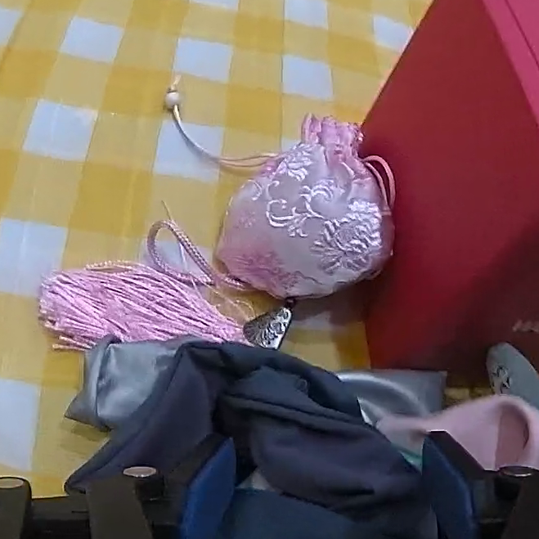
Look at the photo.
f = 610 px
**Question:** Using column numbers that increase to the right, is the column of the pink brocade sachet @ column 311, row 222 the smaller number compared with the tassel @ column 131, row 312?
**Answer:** no

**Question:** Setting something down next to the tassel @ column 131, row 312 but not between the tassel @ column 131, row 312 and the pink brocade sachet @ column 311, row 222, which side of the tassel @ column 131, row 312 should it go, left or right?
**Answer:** left

